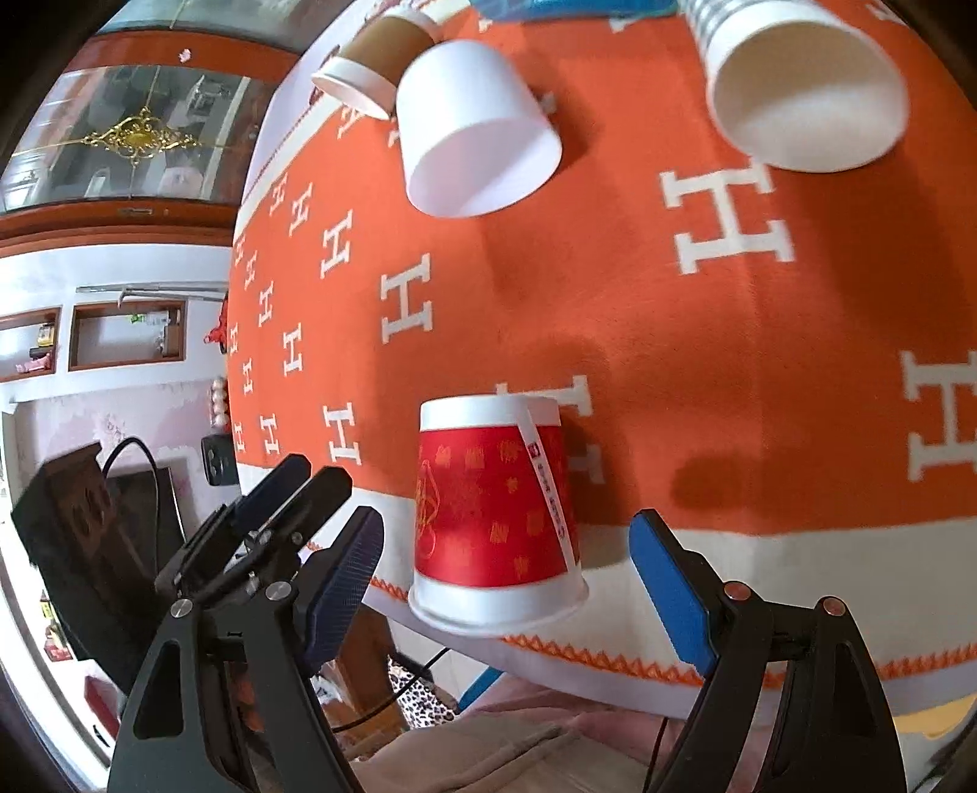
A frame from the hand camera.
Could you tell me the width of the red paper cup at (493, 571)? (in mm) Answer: 55
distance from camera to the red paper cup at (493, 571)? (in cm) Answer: 11.3
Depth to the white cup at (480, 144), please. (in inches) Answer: 4.6
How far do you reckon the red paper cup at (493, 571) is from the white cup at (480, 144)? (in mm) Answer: 155
